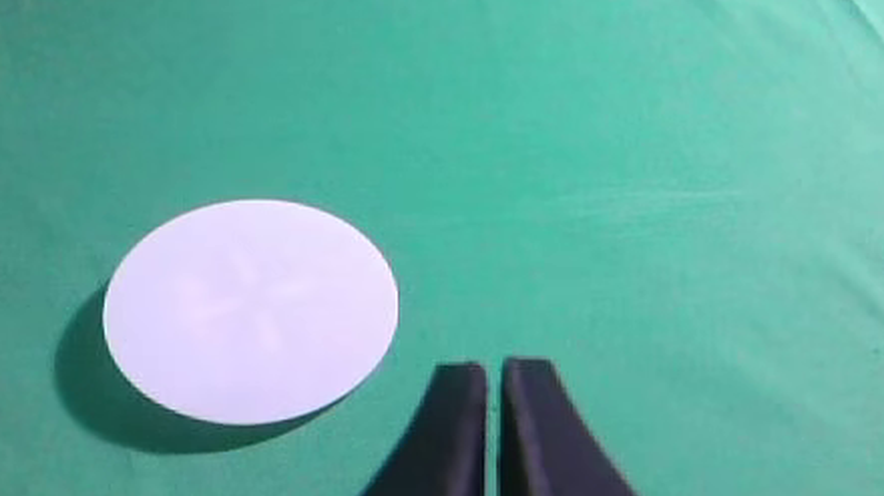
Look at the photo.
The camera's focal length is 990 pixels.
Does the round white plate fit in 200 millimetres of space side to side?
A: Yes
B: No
A
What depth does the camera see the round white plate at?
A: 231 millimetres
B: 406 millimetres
B
